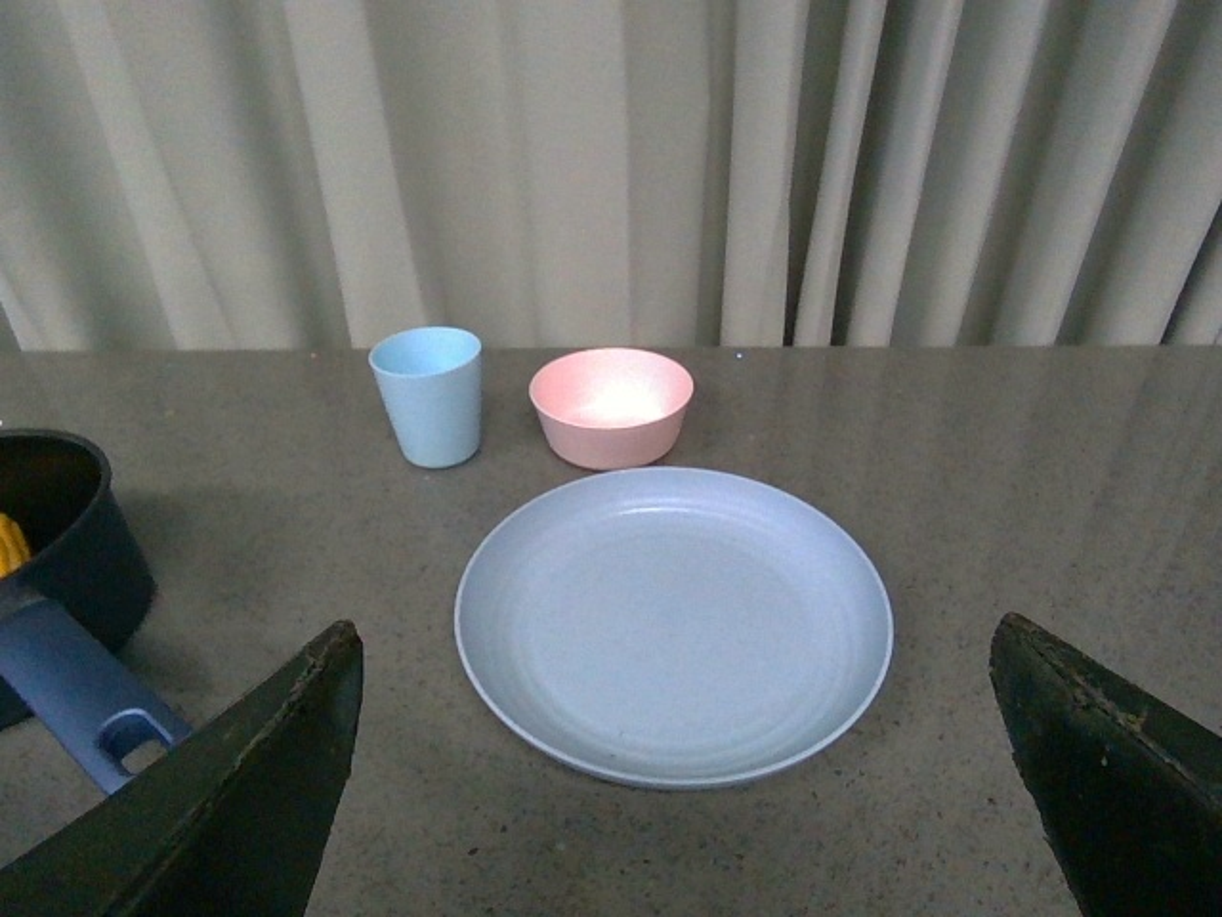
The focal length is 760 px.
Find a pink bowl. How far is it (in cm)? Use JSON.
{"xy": [613, 402], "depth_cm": 59.9}
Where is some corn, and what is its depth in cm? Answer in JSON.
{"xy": [20, 543], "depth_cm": 44.3}
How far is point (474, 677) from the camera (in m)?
0.346
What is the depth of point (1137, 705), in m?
0.078
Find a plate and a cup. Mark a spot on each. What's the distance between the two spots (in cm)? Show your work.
Plate: at (676, 629), depth ≈ 40.3 cm
Cup: at (447, 411), depth ≈ 51.4 cm
Gap across the image ≈ 19.1 cm
Depth gap = 51.4 − 40.3 = 11.1 cm
Total distance = √(gap across the image² + depth gap²) = √(19.1² + 11.1²) = 22.1 cm
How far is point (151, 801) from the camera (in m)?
0.067
